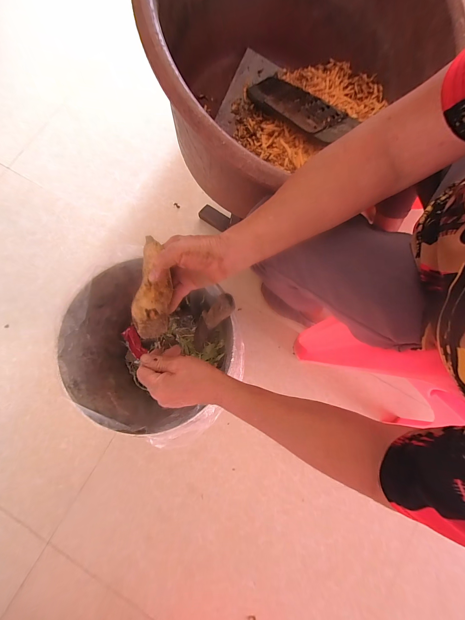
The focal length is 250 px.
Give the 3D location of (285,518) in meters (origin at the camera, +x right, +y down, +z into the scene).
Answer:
(0.142, 0.554, 0.666)

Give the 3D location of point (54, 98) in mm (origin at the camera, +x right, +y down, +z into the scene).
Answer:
(-699, -831, 983)

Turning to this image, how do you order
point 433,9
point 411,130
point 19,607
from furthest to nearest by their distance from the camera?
point 19,607 → point 433,9 → point 411,130

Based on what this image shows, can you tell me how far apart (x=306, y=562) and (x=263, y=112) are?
110.0 centimetres

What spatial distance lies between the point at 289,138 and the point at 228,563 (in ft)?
3.368

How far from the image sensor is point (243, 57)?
0.566 m

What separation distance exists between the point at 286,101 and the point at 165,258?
1.461 ft

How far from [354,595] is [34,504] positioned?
0.860 meters

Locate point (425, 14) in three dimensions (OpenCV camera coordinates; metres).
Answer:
(0.328, -0.501, 0.425)

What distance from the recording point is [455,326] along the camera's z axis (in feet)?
0.694

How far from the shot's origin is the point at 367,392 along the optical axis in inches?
28.65

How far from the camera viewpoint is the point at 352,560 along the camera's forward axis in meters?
0.644

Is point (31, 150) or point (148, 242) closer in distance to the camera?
point (148, 242)

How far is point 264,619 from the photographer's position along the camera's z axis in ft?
2.044

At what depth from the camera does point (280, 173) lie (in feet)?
1.049

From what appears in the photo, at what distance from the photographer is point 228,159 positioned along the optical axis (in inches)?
12.33

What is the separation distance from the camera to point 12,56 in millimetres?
1048

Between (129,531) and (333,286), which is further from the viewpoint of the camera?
(129,531)

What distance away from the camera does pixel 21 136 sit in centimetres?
89.2

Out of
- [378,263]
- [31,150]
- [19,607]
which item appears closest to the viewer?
[378,263]

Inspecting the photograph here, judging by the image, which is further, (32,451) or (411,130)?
(32,451)

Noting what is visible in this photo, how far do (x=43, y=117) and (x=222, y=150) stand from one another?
1054mm

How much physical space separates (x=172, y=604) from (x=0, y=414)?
0.677 m
